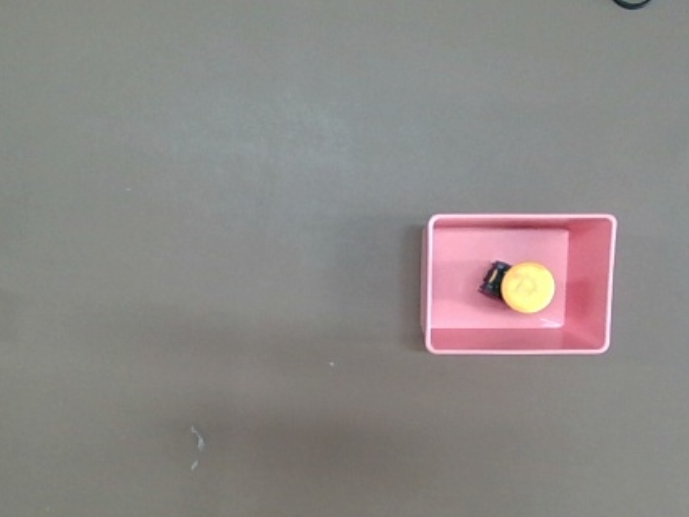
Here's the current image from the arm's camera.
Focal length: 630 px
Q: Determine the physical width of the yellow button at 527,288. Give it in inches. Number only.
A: 1.6
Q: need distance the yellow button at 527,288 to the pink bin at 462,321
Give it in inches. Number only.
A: 3.7
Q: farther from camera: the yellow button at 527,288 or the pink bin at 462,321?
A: pink bin
